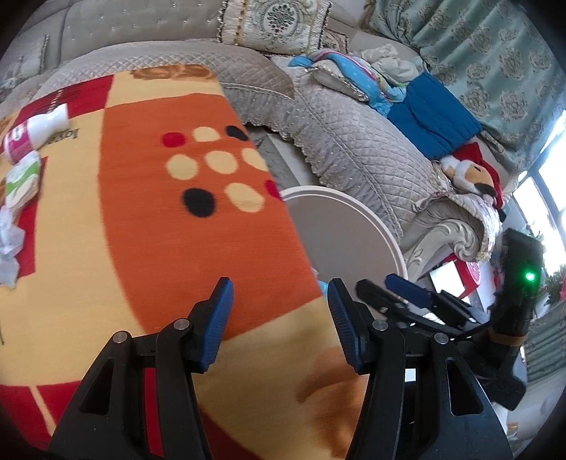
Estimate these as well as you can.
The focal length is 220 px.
Between point (449,308) and point (264,103), the one more in the foreground is point (449,308).
Straight-line distance, point (234,271) to the orange blanket located at (170,248): 51 millimeters.
The real-world distance between point (272,341) and point (449,308) is approximately 162 millimeters.
Along the camera's viewing axis, the orange blanket located at (170,248) is 146 millimeters out.
